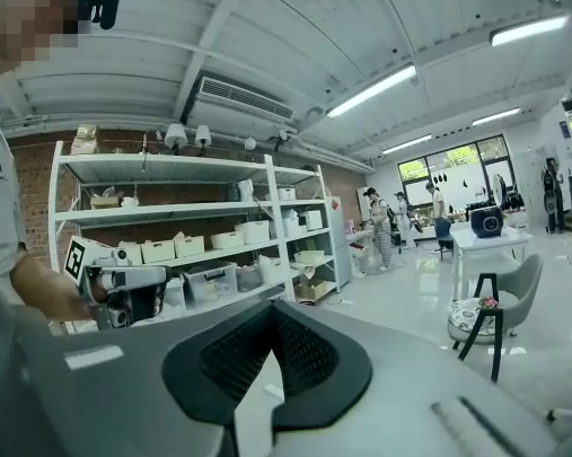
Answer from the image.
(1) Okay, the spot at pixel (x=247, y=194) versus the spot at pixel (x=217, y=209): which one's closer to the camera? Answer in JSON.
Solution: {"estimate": "spot at pixel (x=217, y=209)"}
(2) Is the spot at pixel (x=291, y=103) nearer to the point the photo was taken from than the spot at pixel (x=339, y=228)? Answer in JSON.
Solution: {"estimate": true}
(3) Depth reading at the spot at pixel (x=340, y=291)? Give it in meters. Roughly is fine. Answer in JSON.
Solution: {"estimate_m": 2.5}
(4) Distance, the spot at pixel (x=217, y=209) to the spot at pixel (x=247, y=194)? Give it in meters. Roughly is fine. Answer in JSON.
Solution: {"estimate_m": 0.4}
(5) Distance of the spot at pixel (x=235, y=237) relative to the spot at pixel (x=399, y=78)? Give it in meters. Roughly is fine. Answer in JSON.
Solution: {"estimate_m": 2.5}
